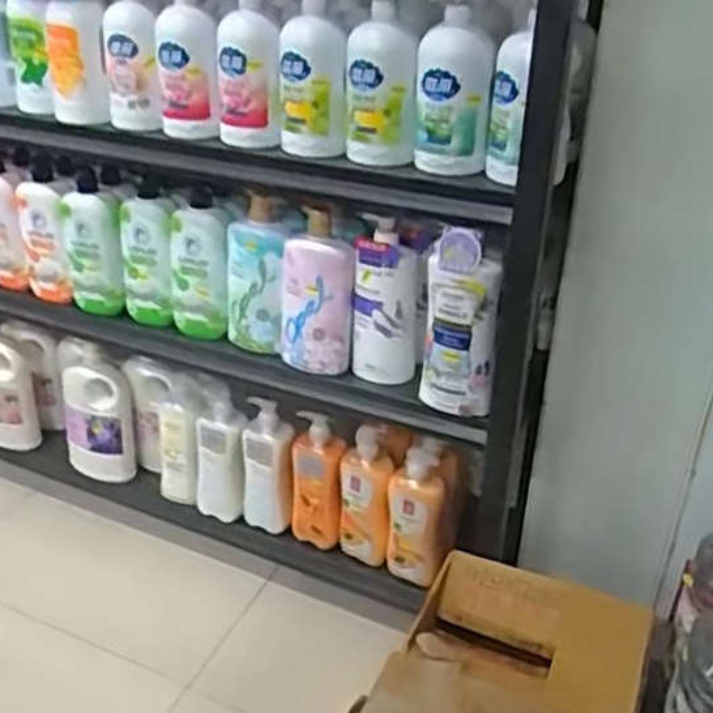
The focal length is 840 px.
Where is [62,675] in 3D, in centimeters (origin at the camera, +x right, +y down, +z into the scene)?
(-49.8, 54.0, 139.9)

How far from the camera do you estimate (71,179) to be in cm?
135.2

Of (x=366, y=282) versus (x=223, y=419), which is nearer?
(x=366, y=282)

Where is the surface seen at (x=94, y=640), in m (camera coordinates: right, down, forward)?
(-0.457, 0.495, 1.445)

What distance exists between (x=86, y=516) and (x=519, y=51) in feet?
3.970

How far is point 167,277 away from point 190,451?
1.083ft

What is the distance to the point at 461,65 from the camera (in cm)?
100.3

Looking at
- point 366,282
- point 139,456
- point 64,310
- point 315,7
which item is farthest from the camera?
point 139,456

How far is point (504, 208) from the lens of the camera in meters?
1.008

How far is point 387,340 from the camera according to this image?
1214mm

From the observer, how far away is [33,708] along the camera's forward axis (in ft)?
4.421

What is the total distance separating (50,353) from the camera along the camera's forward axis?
163.1cm

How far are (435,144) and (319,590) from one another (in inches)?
32.63

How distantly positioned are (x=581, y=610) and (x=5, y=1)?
1215 mm

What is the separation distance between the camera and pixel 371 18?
3.490 feet

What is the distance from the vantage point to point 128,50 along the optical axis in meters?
1.164

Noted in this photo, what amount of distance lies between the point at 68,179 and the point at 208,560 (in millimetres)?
728

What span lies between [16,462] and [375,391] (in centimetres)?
89.4

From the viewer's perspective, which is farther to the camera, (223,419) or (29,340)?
(29,340)

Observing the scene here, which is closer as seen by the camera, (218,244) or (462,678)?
(462,678)

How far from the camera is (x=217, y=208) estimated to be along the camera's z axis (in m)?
1.319

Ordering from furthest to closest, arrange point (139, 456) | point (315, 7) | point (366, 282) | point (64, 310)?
point (139, 456) → point (64, 310) → point (366, 282) → point (315, 7)

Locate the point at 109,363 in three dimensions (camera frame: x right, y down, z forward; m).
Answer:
(-0.468, 0.014, 1.568)
